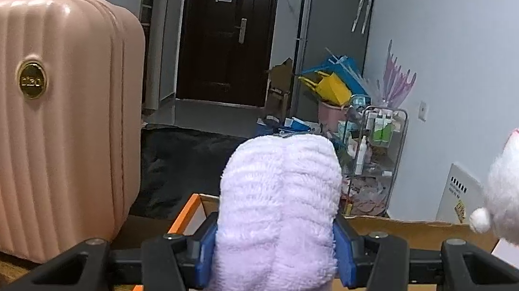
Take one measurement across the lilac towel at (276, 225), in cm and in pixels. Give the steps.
Actual span ≈ 4.3 cm
Edges: (218, 222), (331, 229)
Span in pixels = √((331 - 218)² + (229 - 222)²) = 113 px
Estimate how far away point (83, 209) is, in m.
0.239
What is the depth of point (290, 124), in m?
2.756
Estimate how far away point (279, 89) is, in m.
3.917
